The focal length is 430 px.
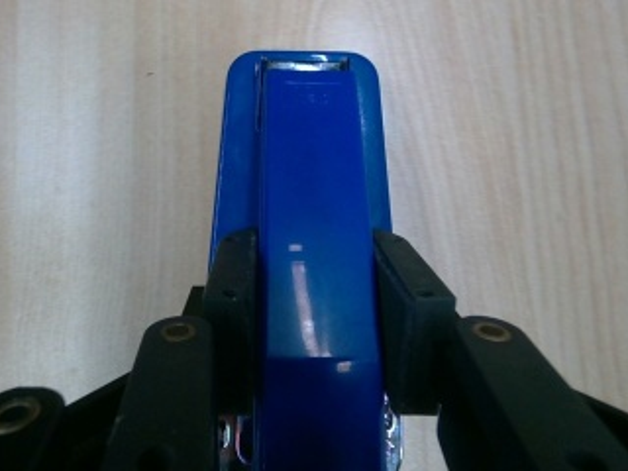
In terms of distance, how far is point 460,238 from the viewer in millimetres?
142

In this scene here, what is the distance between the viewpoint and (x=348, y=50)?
0.15 meters

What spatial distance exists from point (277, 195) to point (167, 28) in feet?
0.31

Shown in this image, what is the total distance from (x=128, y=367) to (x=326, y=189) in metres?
0.09

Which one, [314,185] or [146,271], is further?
[146,271]

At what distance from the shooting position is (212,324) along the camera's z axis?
7.2 cm

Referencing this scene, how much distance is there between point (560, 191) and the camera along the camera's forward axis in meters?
0.15

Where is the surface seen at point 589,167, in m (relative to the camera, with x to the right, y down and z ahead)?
(0.089, -0.022, 0.147)

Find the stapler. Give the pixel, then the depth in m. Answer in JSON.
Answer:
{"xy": [305, 226], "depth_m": 0.090}

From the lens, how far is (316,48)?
147 millimetres

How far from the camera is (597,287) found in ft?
0.47

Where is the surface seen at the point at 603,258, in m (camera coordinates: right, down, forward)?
(0.091, 0.007, 0.144)

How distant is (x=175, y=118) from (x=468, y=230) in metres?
0.10

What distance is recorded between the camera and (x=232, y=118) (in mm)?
119

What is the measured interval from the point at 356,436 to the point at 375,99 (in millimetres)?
99

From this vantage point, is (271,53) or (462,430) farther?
(271,53)

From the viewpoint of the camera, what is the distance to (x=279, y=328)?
82mm
